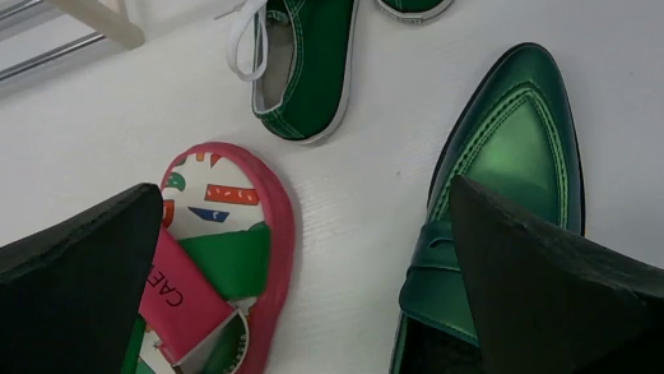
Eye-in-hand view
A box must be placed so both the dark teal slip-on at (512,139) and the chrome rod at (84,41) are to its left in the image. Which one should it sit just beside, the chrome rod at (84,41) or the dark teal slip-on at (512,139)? The dark teal slip-on
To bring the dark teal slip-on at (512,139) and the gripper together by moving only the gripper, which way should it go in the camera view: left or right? Right
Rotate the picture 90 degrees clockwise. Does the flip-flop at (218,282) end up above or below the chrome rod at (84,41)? Below
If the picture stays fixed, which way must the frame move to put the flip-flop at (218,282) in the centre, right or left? Left
